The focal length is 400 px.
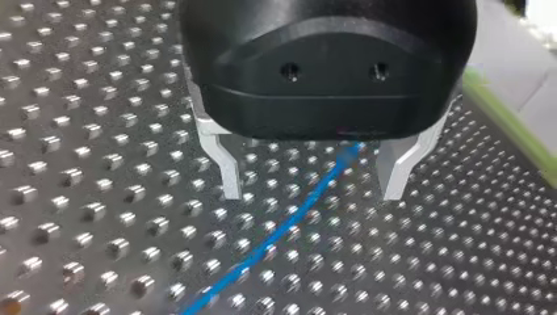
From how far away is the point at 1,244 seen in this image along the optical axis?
15.5 cm

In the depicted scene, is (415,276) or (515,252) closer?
(415,276)

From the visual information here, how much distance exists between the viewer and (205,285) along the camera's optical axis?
0.596 ft

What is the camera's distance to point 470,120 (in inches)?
15.59

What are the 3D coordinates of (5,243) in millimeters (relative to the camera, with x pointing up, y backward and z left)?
(-29, -155, 108)

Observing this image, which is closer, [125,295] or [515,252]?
[125,295]

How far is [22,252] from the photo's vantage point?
15.6cm

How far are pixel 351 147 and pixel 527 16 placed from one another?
2.342 ft

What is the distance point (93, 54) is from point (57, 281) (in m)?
0.132

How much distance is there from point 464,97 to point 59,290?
15.86 inches

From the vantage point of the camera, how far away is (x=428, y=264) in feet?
0.837

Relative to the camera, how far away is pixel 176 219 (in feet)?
0.634

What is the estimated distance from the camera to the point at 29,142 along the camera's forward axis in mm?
182

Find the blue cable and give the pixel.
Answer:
(276, 236)

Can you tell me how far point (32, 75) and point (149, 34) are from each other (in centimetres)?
7.8

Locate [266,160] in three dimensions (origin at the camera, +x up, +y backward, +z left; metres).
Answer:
(0.006, -0.242, 0.010)

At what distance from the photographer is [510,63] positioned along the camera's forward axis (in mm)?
557

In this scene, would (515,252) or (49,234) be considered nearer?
(49,234)
